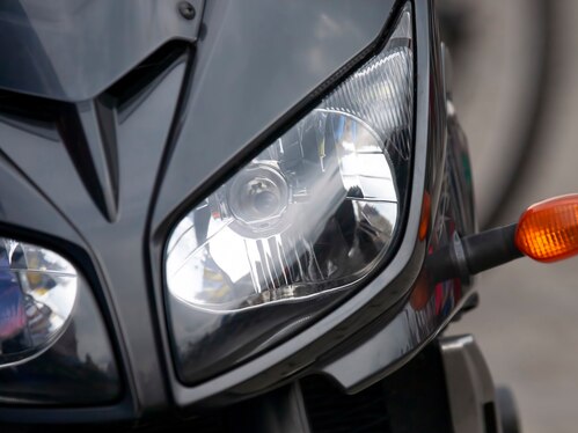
the headlight lens seen at (297, 219) depth (from camera): 118.8 centimetres.
the orange turn signal lens seen at (566, 226) depth estimate: 125.2 centimetres.
camera-to-surface at (0, 332) distance: 114.5 centimetres.
